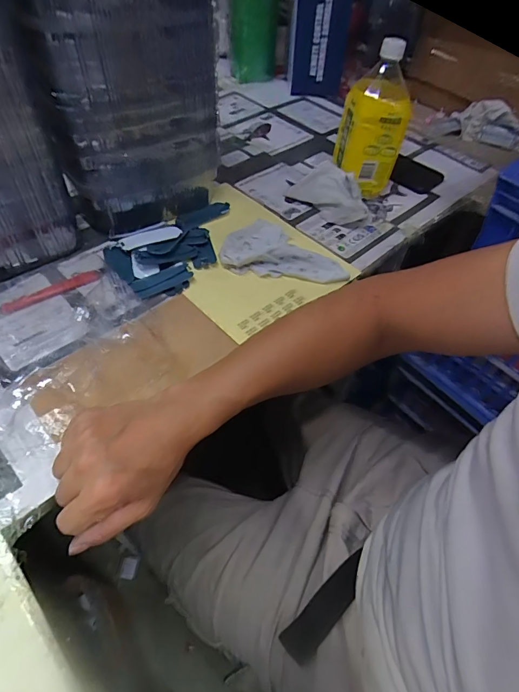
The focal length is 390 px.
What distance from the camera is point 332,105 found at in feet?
2.78

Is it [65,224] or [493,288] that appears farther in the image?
[65,224]

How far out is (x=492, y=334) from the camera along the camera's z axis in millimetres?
328

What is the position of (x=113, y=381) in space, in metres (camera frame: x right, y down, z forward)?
(-0.151, 0.037, 0.410)

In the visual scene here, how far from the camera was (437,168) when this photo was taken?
72.0 cm

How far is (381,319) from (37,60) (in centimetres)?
40.9

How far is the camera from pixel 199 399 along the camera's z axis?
36.3cm

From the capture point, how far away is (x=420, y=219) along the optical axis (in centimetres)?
62.7

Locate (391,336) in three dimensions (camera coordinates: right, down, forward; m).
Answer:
(0.128, -0.009, 0.383)

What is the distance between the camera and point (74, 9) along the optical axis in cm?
36.0

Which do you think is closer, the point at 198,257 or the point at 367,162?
the point at 198,257

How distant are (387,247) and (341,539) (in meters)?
0.40

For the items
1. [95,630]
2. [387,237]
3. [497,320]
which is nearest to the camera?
[497,320]

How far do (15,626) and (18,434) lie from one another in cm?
15.5

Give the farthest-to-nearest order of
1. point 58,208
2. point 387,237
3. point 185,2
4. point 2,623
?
point 387,237 > point 58,208 > point 185,2 > point 2,623

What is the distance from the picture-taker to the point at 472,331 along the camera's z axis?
33.8 centimetres

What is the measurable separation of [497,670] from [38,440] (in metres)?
0.38

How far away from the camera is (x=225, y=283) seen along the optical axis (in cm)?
51.2

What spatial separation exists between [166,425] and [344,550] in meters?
0.25

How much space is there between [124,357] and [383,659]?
1.224 ft

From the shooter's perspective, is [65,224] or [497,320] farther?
[65,224]

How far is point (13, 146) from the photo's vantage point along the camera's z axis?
406 mm

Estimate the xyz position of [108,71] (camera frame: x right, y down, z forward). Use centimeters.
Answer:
(-15.6, -28.3, 40.7)
